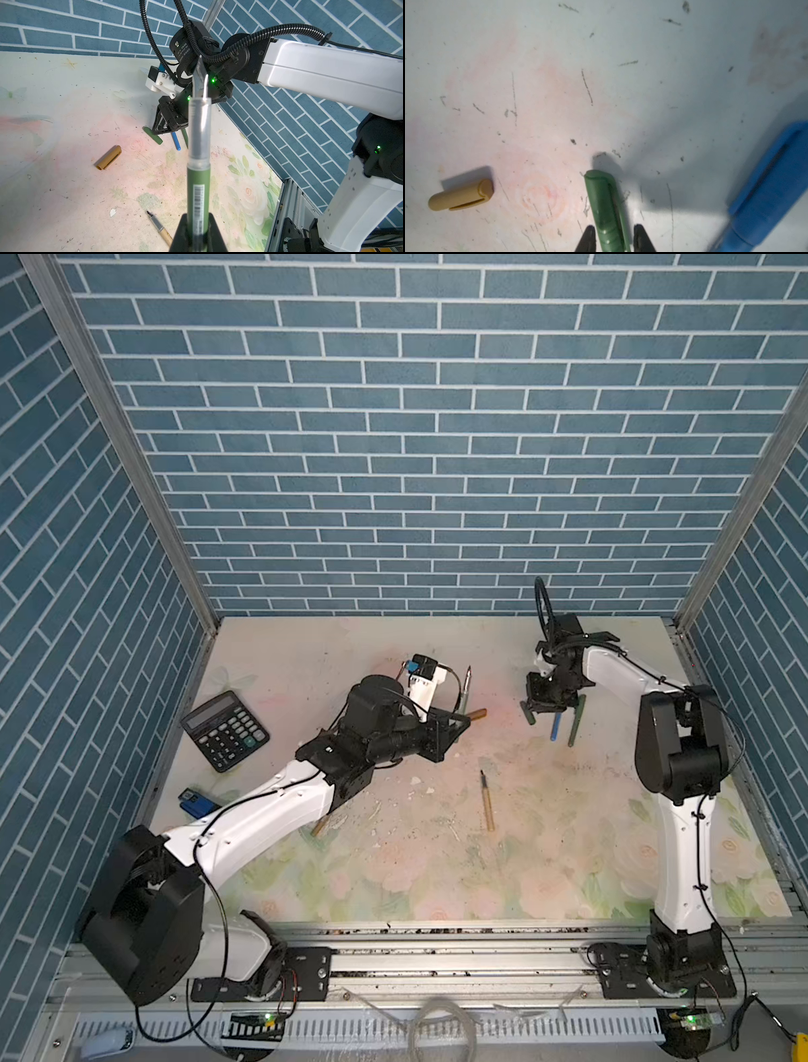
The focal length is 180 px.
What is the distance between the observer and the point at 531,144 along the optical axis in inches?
4.61

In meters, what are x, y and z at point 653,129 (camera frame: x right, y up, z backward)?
(0.025, -0.002, -0.093)

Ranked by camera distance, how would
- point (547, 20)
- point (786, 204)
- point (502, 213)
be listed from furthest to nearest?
point (502, 213)
point (547, 20)
point (786, 204)

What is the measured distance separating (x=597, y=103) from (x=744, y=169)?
79mm

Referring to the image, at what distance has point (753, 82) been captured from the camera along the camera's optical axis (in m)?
0.08

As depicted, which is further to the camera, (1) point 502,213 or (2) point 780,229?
(1) point 502,213

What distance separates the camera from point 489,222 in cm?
14.5

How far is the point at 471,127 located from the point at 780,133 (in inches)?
7.04

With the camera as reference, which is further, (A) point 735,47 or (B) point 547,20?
(B) point 547,20

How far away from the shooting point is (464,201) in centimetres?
13.2

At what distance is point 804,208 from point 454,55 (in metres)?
0.21

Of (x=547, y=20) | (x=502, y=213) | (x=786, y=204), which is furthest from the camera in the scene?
(x=502, y=213)

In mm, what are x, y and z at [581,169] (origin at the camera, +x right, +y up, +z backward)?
(-15, -25, -110)

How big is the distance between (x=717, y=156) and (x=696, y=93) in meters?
0.03

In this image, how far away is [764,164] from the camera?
7.8 cm

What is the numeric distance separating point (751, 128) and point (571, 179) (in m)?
0.10

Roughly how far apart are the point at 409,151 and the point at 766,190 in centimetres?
24.5

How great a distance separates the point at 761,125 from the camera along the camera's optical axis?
79 millimetres

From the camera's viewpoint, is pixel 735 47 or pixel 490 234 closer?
pixel 735 47

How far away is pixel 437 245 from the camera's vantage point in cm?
17.3

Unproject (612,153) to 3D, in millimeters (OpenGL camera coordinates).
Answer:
(4, -15, -102)

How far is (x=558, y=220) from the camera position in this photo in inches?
4.88

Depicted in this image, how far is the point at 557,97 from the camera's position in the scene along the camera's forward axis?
0.10 meters
